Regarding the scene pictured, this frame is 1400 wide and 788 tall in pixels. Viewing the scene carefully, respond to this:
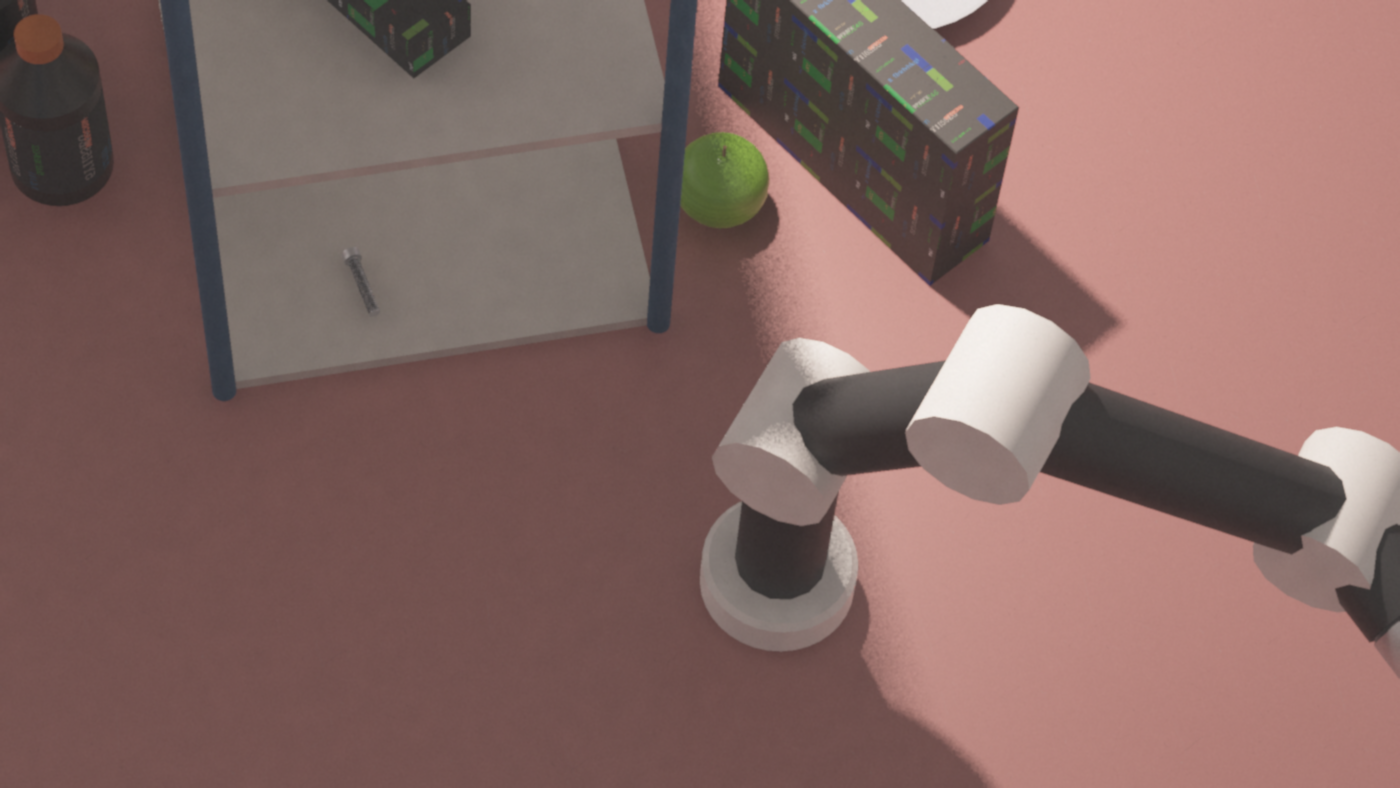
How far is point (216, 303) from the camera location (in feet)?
7.242

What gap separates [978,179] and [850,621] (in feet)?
0.991

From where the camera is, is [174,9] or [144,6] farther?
[144,6]

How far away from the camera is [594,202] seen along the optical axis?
239.3cm

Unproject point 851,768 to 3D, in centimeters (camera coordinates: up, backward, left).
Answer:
(-23.3, -220.2, -9.4)

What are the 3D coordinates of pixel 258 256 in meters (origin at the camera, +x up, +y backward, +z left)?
(0.092, -2.357, 0.294)

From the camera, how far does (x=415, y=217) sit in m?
2.379

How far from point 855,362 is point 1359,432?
1.002ft

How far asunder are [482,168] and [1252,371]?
0.536 meters

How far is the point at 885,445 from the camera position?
6.563 feet

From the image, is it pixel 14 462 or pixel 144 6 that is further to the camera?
pixel 144 6

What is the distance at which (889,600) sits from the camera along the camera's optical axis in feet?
7.424

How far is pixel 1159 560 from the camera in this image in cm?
228.8

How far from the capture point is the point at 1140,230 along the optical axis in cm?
241.6

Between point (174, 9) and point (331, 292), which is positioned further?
point (331, 292)

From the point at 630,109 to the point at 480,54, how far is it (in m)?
0.100

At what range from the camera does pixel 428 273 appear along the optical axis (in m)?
2.358
